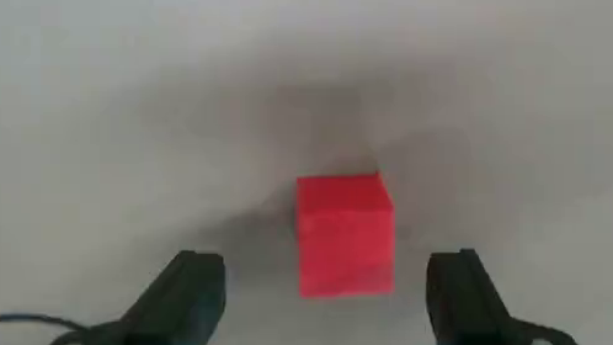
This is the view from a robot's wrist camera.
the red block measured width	1.3 inches.
